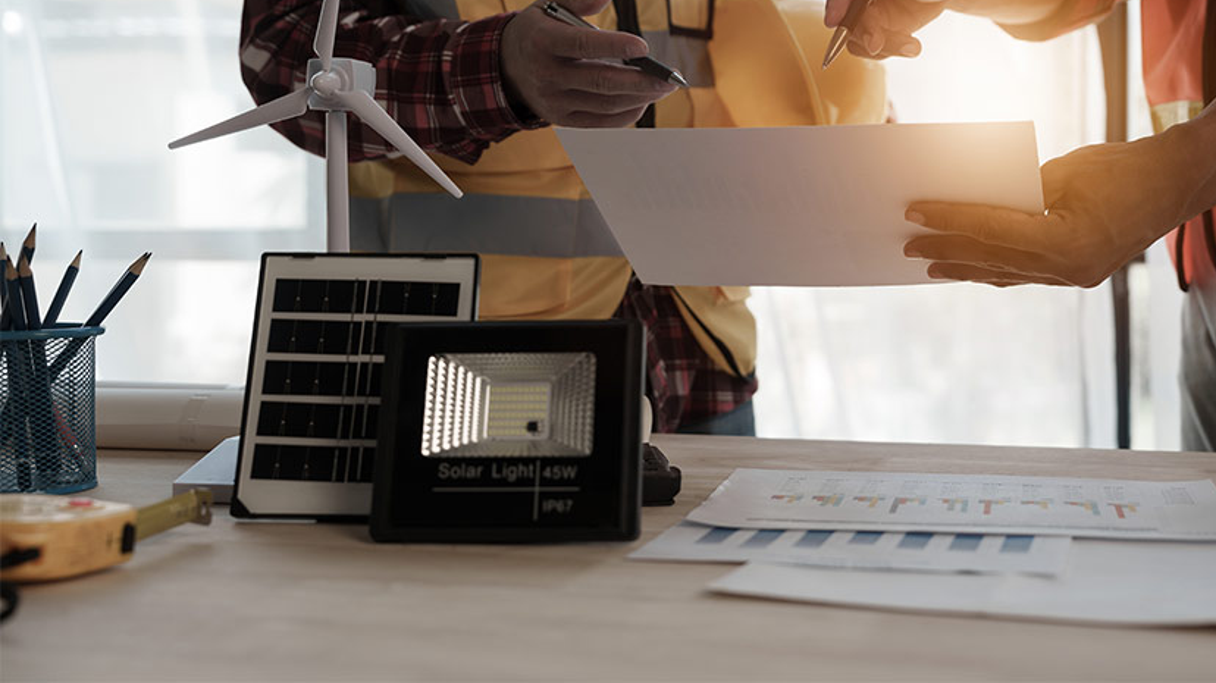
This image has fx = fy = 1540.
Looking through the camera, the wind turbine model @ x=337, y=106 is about 0.853 m away.
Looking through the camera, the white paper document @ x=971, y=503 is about 0.793 m away.
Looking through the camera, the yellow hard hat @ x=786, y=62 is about 1.197 m away.
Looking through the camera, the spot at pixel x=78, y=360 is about 0.858 m away.
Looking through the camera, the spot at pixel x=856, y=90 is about 1.211 m away.
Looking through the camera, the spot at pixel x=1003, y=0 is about 1.224 m away.
